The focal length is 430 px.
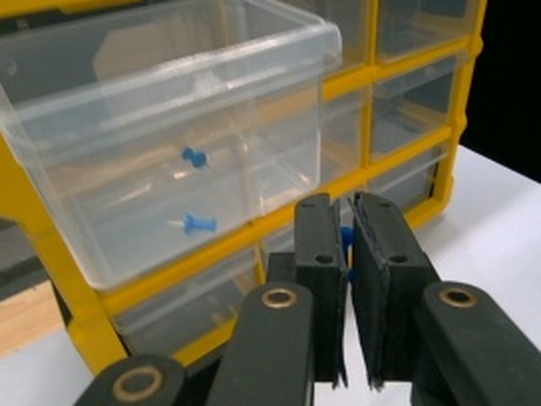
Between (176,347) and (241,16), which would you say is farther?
(176,347)

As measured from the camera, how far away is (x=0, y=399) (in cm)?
37.5

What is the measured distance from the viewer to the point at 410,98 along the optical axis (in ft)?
1.240

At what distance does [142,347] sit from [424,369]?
0.307 m

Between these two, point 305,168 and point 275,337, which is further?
point 305,168

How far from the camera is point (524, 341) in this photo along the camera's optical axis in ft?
0.192

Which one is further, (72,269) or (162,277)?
(162,277)

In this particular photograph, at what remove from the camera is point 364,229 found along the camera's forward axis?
3.62 inches

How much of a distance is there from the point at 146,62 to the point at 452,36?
27.6 cm

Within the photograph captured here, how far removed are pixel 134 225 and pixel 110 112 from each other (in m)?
0.054

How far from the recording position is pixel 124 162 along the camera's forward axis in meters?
0.151

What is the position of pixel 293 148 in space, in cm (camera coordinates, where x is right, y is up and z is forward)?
(1.0, 2.4, 19.0)

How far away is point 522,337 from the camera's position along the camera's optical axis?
2.34 inches

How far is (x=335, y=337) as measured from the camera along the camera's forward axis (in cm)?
7.9

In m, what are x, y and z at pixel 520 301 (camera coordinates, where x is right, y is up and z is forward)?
(0.240, -0.095, 0.398)

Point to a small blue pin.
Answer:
(347, 237)

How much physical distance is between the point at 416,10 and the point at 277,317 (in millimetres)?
324

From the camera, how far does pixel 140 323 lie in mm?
308
